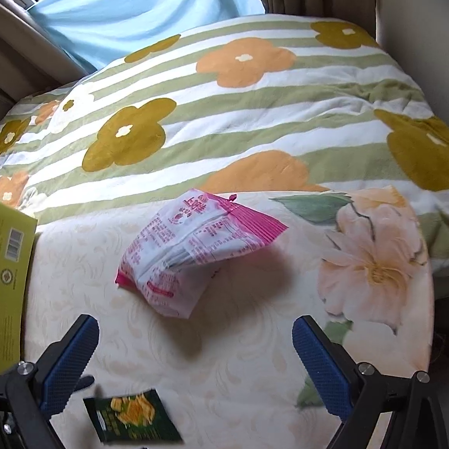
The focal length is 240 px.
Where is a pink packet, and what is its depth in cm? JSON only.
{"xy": [193, 250], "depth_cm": 15.2}
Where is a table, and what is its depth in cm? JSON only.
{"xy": [251, 358], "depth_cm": 15.7}
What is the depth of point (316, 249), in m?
0.160
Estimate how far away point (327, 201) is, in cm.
16.7
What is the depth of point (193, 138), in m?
0.485
